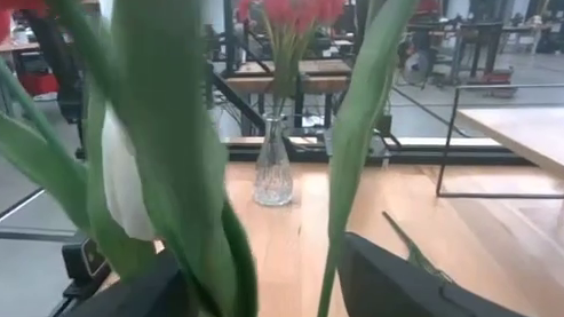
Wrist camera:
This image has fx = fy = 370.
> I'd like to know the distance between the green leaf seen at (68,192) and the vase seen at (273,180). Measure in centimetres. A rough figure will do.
51 cm
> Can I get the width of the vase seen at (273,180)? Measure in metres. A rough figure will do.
0.05 m
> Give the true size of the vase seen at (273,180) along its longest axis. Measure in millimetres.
139 mm
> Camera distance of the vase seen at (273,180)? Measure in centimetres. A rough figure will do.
61 cm
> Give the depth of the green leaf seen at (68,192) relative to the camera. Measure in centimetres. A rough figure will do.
12 cm
